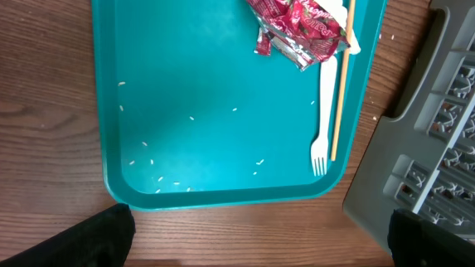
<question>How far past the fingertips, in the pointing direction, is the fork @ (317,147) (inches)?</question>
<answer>9.4 inches.</answer>
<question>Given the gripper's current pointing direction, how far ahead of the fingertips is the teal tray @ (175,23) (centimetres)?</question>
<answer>20.9 centimetres.</answer>
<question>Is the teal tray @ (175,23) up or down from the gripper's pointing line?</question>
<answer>Up.</answer>
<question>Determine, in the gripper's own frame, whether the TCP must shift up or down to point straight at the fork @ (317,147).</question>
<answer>Down.</answer>
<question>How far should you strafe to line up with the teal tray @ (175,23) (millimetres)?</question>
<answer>Left: 85 millimetres.</answer>
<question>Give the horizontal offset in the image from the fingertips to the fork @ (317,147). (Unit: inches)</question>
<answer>Right: 2.9 inches.</answer>
